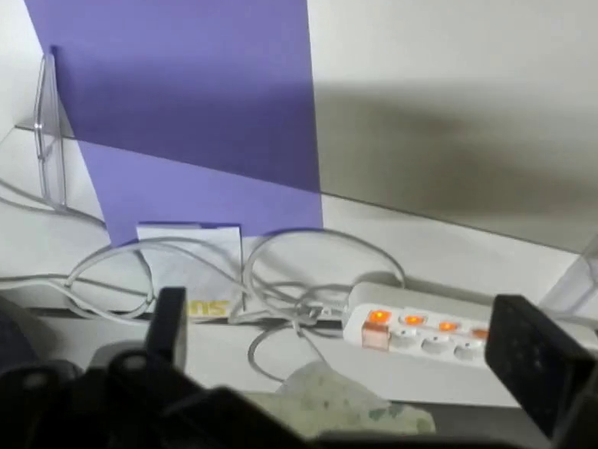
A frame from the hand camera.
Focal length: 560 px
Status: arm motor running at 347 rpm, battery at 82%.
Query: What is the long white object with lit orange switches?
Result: A power strip
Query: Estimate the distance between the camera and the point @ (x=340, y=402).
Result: Around 392 millimeters.
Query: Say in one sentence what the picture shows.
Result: It shows a cluttered white surface with cables and a power strip in front of a purple sheet, seen from behind a dark gripper.
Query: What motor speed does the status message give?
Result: 347 rpm
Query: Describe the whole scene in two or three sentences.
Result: A white surface holds a tangle of pale cables, a white power strip with glowing orange switches, and a small white item with yellow lettering. A purple sheet hangs behind them, partly seen through a greyish see-through panel. Dark parts, probably the gripper's, show along the bottom of the view.
